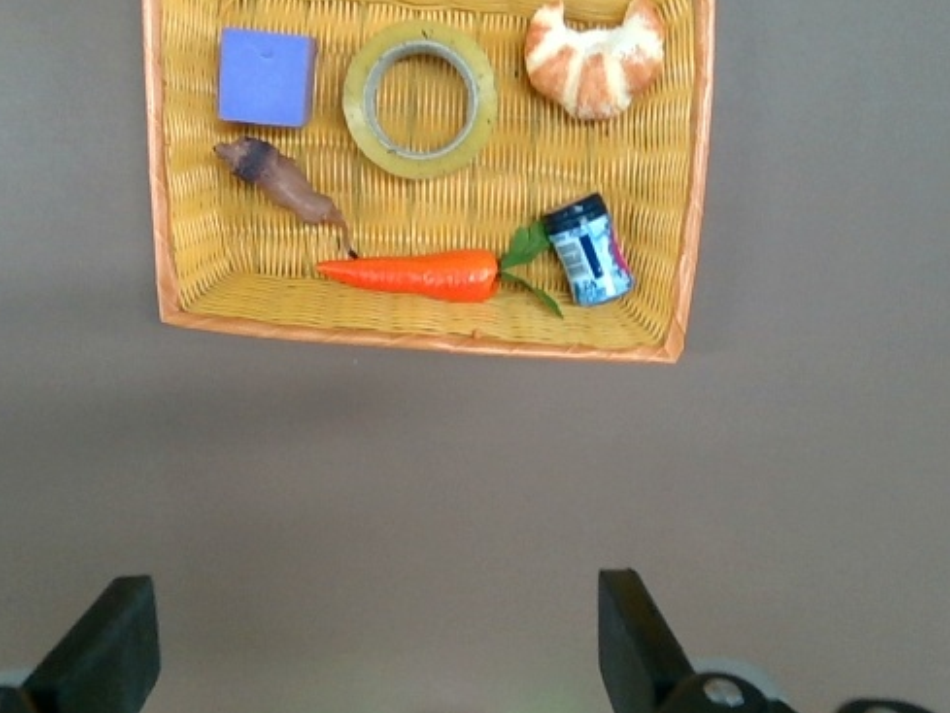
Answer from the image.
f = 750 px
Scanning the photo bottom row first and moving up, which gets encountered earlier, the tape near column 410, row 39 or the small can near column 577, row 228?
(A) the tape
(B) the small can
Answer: B
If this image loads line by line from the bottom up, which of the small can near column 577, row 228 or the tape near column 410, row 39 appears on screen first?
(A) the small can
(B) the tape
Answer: A
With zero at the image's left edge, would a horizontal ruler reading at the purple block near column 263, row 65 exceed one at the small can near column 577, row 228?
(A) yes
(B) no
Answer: B
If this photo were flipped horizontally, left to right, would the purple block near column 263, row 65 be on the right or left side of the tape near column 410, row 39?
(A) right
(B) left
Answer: A
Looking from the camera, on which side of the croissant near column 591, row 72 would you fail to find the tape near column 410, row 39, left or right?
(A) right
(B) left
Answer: A
